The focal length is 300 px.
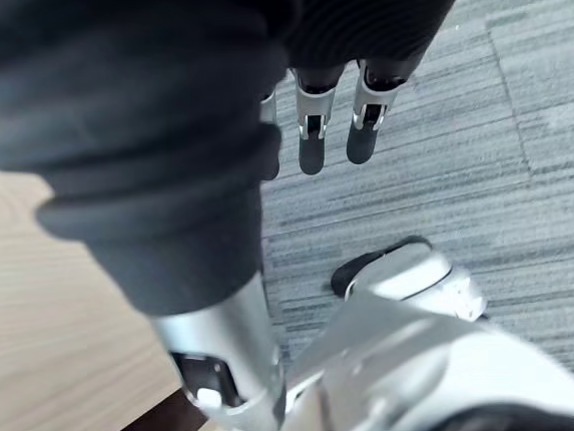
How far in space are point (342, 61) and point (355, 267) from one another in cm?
51.7

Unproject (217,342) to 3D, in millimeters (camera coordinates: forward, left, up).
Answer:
(62, 15, -27)

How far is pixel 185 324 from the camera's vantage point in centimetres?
5.8

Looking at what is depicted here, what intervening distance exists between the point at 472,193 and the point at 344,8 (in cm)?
56.6

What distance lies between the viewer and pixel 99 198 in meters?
0.045

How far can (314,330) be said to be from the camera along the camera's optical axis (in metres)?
0.581

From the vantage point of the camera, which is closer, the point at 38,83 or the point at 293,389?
the point at 38,83

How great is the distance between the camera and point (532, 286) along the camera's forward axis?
0.507 metres

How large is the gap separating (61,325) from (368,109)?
31.4 centimetres

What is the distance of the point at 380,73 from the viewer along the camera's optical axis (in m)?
0.135

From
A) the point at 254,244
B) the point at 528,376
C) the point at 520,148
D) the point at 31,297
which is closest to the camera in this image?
the point at 254,244

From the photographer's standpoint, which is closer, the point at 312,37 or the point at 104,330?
the point at 312,37

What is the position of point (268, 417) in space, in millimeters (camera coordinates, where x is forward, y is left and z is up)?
(78, 5, -54)

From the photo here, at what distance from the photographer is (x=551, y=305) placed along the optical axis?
0.498 metres

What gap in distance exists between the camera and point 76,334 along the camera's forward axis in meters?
0.278

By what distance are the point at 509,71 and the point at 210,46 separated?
2.223 feet

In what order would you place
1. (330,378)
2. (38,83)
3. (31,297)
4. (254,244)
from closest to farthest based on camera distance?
(38,83) < (254,244) < (330,378) < (31,297)

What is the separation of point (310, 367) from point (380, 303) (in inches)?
3.14

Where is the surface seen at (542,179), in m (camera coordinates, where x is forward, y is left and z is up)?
(0.521, -0.415, 0.057)

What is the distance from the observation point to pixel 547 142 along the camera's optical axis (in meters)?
0.526

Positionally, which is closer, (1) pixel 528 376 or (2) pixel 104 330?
(1) pixel 528 376

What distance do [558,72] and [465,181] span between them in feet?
0.748

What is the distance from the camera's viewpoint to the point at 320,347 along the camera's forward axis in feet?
0.544
